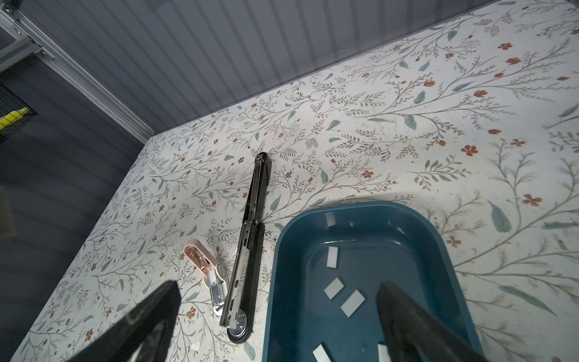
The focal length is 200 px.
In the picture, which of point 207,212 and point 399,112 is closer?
point 399,112

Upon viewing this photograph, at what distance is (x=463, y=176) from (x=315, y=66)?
0.451m

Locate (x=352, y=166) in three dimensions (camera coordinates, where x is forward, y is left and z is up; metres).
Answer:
(0.337, -0.122, 0.015)

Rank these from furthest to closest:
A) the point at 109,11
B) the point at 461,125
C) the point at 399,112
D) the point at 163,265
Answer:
1. the point at 109,11
2. the point at 163,265
3. the point at 399,112
4. the point at 461,125

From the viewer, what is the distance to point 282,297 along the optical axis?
0.741ft

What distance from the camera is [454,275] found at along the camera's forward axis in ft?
0.526

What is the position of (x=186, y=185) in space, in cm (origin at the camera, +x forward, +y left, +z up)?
(51.7, 23.4, -2.4)

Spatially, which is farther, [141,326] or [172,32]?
[172,32]

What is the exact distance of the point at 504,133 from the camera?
0.263 metres

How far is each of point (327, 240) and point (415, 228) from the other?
10.7cm

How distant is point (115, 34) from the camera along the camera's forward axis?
0.570 meters

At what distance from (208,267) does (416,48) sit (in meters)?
0.563

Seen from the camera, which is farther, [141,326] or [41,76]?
[41,76]

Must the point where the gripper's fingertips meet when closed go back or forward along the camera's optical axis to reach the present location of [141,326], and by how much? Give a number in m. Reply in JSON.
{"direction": "back", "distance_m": 0.025}

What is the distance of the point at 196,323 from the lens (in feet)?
1.007

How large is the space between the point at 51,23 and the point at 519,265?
1.057 meters

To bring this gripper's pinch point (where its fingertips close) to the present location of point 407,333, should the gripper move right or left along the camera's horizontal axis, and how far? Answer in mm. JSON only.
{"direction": "right", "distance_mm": 48}

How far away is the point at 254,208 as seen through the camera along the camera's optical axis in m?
0.349

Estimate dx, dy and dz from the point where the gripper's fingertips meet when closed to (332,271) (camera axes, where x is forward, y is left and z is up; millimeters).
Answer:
(164, -69, -64)

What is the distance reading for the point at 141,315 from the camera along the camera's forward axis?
2.82 inches

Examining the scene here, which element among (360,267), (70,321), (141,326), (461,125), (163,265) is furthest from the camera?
(70,321)

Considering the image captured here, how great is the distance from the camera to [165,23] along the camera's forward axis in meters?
0.534

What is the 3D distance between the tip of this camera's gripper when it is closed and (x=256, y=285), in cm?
22.7

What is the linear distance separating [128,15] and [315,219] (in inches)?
26.79

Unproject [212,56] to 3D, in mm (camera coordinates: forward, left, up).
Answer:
(587, 191, 323)

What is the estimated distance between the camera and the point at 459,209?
0.240 m

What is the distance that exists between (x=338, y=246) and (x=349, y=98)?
300mm
